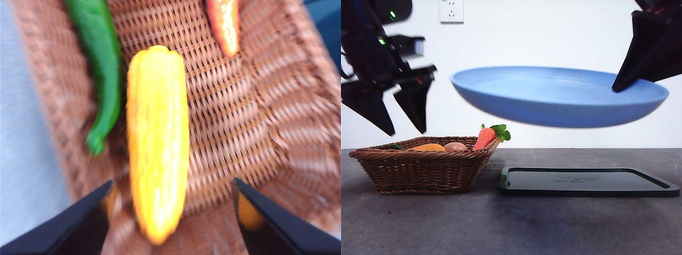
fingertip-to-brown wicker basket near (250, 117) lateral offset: Right: 7 cm.
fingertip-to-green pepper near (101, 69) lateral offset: Left: 6 cm.
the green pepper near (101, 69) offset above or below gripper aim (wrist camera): Up: 5 cm.
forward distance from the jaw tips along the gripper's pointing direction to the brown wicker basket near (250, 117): 10 cm.
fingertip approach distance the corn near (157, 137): 5 cm.
